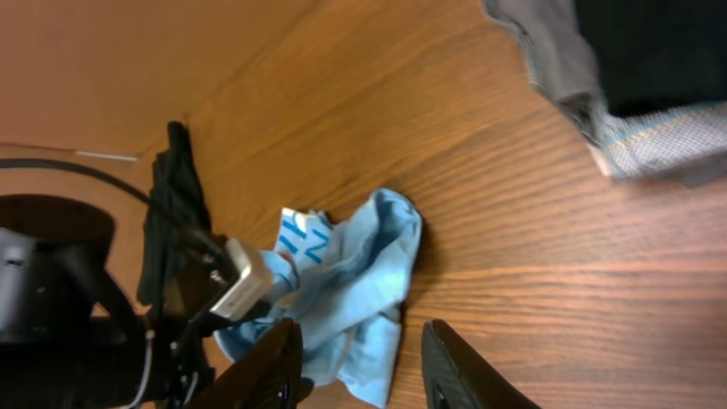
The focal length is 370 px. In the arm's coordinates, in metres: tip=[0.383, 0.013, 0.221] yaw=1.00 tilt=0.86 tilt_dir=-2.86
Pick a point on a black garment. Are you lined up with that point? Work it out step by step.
Black garment: at (657, 39)
Spot straight below the gripper: (568, 274)
Offset right in the image ≈ 0.061 m
Offset up in the image ≈ 0.108 m
Image right, in the arm's axes = (cos(yaw), sin(yaw)) = (cos(1.00), sin(1.00)) = (0.540, 0.841)
Image up, in the arm's axes = (-sin(yaw), cos(yaw)) = (-0.841, 0.540)
Move = offset right × image right + offset up × image up = 0.061 × (0.540, 0.841) + 0.108 × (-0.841, 0.540) = (-0.058, 0.110) m
Goal = tip + move = (0.383, 0.013) + (-0.058, 0.110) = (0.325, 0.123) m
Length of the move = √((-0.058)² + 0.110²) = 0.124 m
Lined up (within 0.02 m)? 0.124 ≥ 0.02, so no
